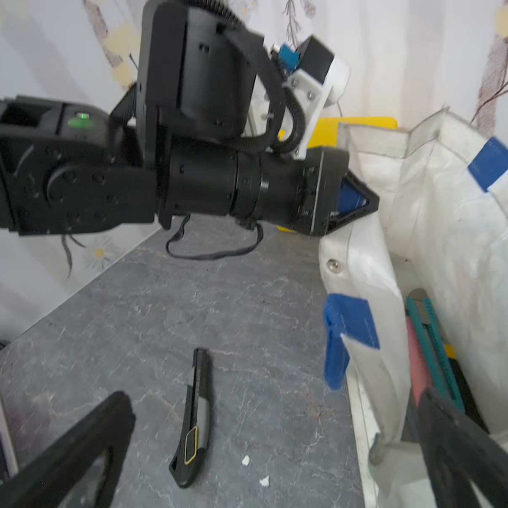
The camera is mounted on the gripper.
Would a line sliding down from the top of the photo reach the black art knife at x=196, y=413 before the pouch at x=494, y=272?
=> No
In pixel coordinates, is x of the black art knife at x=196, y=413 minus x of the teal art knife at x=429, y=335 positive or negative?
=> Negative
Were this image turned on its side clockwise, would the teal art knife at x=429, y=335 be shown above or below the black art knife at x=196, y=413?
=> Below
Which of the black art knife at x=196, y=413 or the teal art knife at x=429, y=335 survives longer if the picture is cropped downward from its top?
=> The black art knife
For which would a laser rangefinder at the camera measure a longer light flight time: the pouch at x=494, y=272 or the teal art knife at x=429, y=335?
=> The teal art knife
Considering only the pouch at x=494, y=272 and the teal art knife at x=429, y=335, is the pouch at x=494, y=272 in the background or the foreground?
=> The foreground
